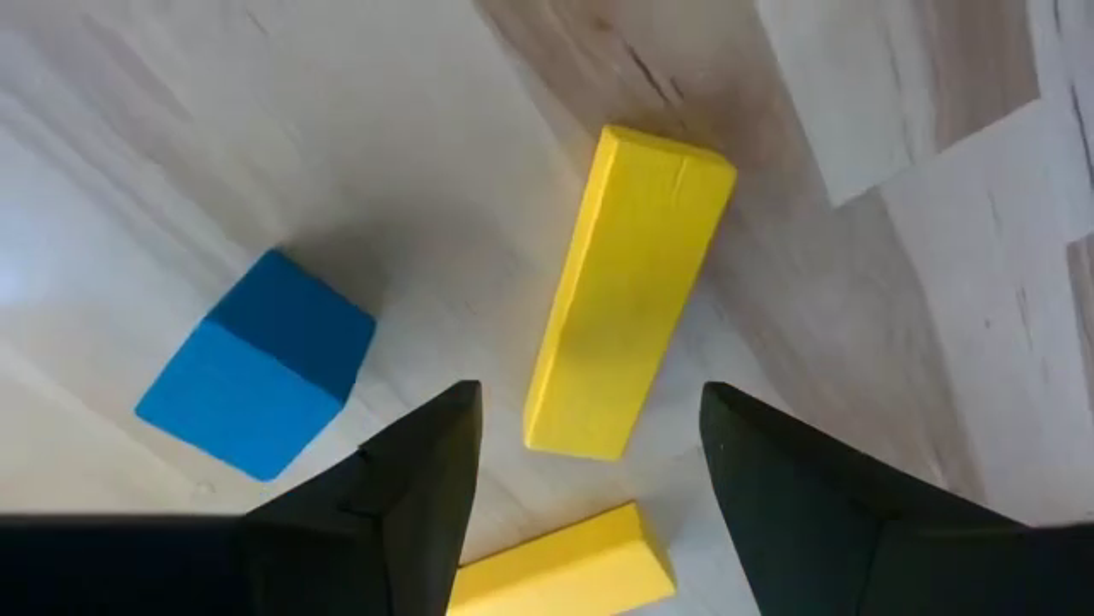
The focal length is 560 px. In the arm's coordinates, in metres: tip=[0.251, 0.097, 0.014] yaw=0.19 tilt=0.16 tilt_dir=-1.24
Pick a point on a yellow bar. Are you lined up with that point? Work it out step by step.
Yellow bar: at (628, 286)
Where the gripper would land: (596, 377)
Offset right in the image ≈ 0.005 m
Offset up in the image ≈ 0.021 m
Image right, in the arm's axes = (cos(yaw), sin(yaw)) = (cos(0.19), sin(0.19)) = (0.982, 0.189)
Image up, in the arm's axes = (-sin(yaw), cos(yaw)) = (-0.189, 0.982)
Move = offset right × image right + offset up × image up = 0.005 × (0.982, 0.189) + 0.021 × (-0.189, 0.982) = (0.001, 0.022) m
Target = tip + move = (0.251, 0.097) + (0.001, 0.022) = (0.252, 0.119) m
Length of the move = √(0.001² + 0.022²) = 0.022 m
Lined up (within 0.02 m)? 0.022 ≥ 0.02, so no
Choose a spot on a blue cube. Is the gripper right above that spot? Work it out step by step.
Blue cube: at (257, 385)
Where the gripper would land: (596, 377)
Offset right in the image ≈ -0.064 m
Offset up in the image ≈ 0.009 m
Image right, in the arm's axes = (cos(yaw), sin(yaw)) = (cos(0.19), sin(0.19)) = (0.982, 0.189)
Image up, in the arm's axes = (-sin(yaw), cos(yaw)) = (-0.189, 0.982)
Move = offset right × image right + offset up × image up = -0.064 × (0.982, 0.189) + 0.009 × (-0.189, 0.982) = (-0.065, -0.003) m
Target = tip + move = (0.251, 0.097) + (-0.065, -0.003) = (0.186, 0.094) m
Length of the move = √((-0.065)² + (-0.003)²) = 0.065 m
Lined up (within 0.02 m)? 0.065 ≥ 0.02, so no
